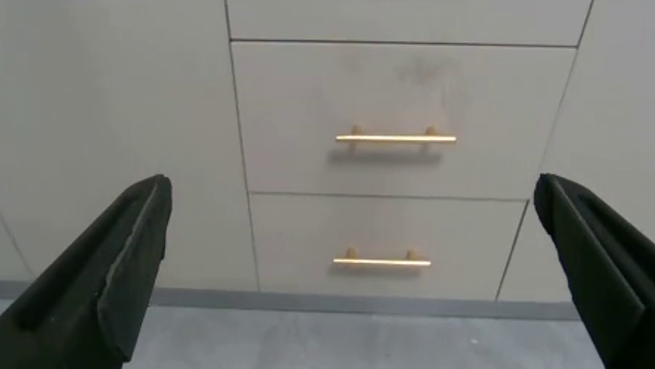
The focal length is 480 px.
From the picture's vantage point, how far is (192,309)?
2.951 feet

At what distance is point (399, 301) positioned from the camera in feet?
2.924

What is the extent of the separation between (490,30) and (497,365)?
0.544 m

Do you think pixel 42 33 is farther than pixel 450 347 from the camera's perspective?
No

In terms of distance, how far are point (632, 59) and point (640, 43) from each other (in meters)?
0.020

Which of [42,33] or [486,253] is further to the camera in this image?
[486,253]

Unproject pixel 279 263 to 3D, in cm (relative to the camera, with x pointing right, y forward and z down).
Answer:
(-8.3, 82.5, 13.6)

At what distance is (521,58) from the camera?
1.944ft

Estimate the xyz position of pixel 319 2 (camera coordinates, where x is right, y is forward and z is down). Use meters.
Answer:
(-0.010, 0.557, -0.208)

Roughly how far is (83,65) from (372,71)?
0.367 meters

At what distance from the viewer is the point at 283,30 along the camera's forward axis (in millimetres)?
578

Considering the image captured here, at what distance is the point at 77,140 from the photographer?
68.4 cm

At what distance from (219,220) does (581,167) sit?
1.793ft

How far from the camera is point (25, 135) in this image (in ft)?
2.230

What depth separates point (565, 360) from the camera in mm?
808

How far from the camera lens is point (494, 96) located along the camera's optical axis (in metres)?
0.623

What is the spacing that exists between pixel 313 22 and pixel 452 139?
0.241m

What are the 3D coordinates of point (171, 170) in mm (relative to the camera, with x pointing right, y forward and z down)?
(-230, 710, -20)

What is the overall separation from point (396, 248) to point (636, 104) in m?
0.392

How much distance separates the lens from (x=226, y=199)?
0.741 m
